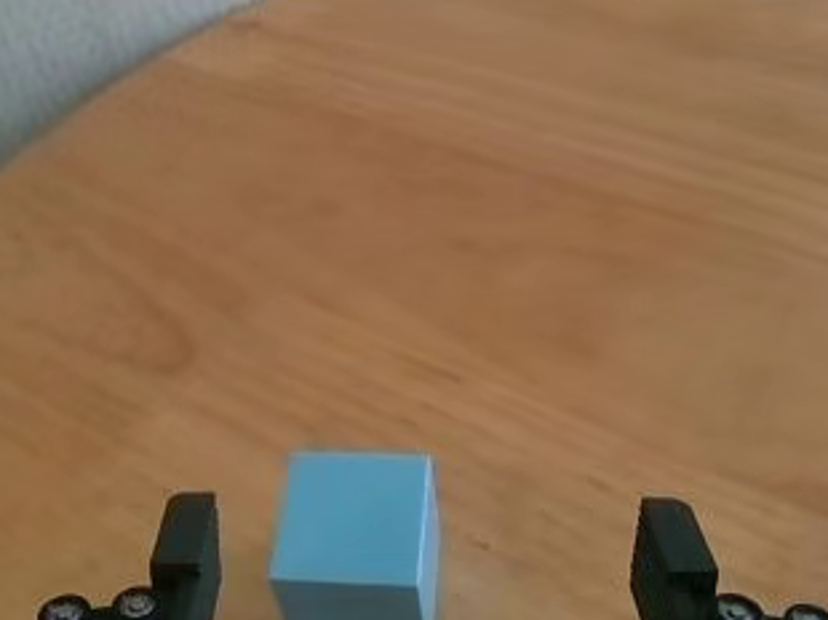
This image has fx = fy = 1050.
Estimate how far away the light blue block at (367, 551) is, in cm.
21.0
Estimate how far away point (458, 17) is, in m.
0.39
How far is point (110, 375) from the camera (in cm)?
28.3
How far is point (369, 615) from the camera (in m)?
0.21
